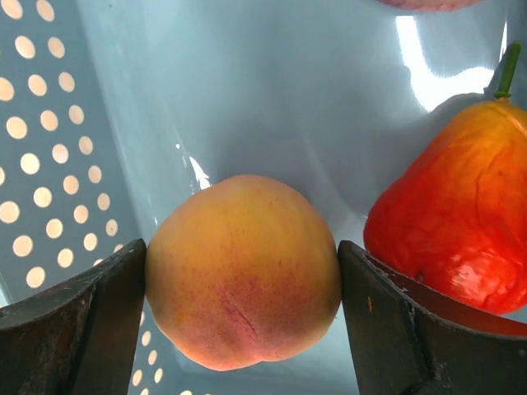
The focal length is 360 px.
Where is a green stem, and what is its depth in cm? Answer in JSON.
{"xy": [513, 49], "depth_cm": 12.7}
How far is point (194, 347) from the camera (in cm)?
12.2
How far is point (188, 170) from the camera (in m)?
0.186
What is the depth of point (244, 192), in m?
0.131
